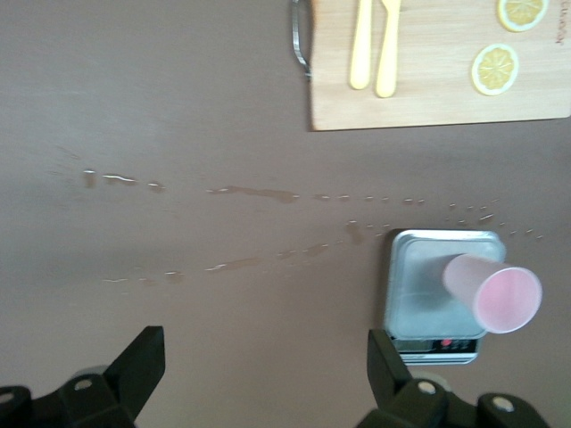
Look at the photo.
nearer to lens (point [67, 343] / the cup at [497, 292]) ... The cup at [497, 292]
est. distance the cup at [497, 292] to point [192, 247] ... 36 cm
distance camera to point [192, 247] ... 46 cm
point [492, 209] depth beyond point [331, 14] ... 9 cm
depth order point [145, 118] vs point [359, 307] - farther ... Point [359, 307]
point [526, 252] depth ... 50 cm
